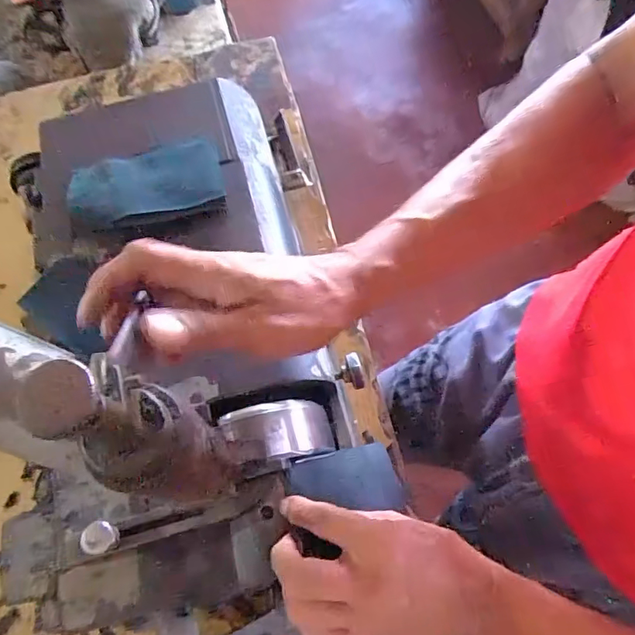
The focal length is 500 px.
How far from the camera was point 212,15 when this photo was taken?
0.872 metres

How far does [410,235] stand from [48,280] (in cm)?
31.5

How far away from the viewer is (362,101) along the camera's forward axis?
1.754m

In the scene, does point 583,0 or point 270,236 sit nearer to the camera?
point 270,236

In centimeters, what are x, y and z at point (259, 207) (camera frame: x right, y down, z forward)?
(-5.2, -9.9, 45.1)

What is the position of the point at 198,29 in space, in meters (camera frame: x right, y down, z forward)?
(-0.204, -0.495, 0.860)

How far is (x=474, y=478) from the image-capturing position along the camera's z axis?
1.608ft

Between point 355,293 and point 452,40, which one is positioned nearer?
point 355,293

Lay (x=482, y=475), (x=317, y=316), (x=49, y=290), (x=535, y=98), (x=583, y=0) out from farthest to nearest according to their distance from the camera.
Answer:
(x=583, y=0), (x=482, y=475), (x=49, y=290), (x=535, y=98), (x=317, y=316)

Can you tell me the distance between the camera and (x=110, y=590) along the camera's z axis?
33.1 cm

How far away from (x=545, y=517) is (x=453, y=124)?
5.365 ft

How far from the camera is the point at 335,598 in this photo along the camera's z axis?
0.911ft

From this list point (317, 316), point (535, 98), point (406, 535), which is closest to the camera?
point (317, 316)

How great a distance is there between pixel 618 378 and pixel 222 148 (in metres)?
0.373

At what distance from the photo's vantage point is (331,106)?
5.651 feet

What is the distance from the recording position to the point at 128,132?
474 millimetres

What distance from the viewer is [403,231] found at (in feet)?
0.958

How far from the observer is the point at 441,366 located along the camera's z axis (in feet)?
1.812

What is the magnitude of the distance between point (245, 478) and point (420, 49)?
1.811 m

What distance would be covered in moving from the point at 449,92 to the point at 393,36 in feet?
0.897

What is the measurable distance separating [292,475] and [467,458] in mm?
224

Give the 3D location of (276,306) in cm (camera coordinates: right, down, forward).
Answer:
(-2.1, -0.6, 25.4)
